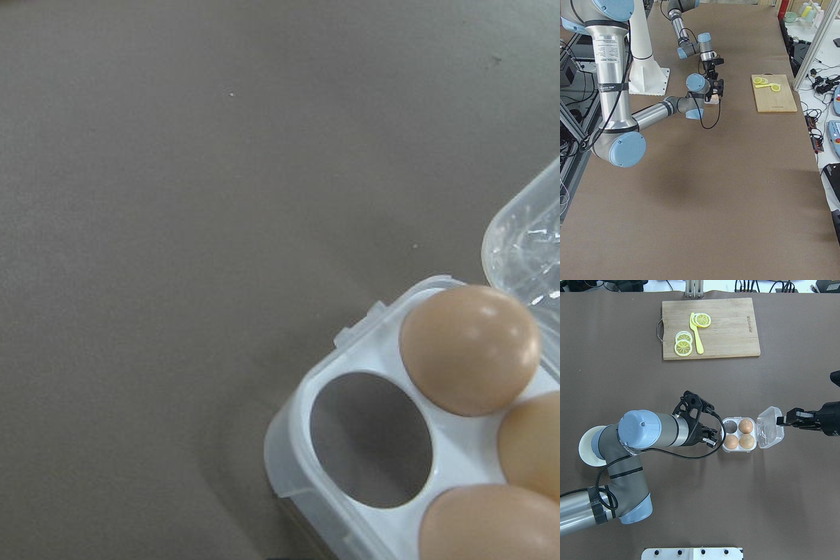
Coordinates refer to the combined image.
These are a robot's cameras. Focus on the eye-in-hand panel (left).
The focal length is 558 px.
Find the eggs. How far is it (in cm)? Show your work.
Pixel: (469, 348)
Opposite edges: (416, 386), (528, 312)
Apparent size = sqrt((528 - 416)^2 + (386 - 312)^2) = 134 px
True size ≈ 4.1 cm
Distance = focal length * true size / apparent size = 558 * 4.1 / 134 = 17.1 cm
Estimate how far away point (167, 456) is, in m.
0.180
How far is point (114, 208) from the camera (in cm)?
22.2
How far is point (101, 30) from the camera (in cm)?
27.2
